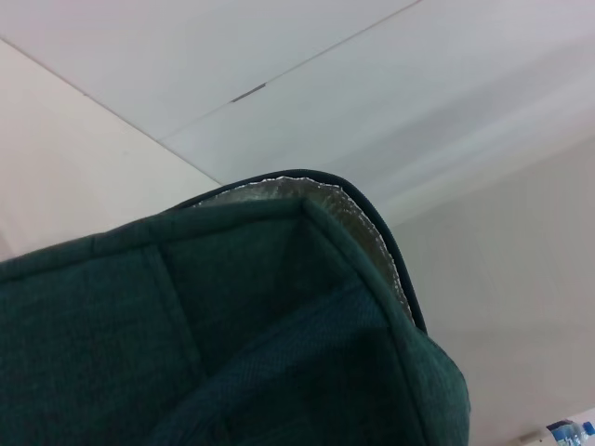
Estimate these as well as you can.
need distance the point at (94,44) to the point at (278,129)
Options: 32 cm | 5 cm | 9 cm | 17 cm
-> 32 cm
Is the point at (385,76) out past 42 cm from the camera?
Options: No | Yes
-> Yes
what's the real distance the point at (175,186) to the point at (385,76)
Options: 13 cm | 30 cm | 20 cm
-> 30 cm
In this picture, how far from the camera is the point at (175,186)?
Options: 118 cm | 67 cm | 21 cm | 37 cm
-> 67 cm
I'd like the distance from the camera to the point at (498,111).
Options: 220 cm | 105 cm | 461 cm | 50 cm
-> 105 cm
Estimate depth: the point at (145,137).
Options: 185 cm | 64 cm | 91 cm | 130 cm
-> 64 cm
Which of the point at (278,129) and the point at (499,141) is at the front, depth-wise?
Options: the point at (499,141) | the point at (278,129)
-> the point at (278,129)
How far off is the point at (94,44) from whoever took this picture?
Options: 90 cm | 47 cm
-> 47 cm
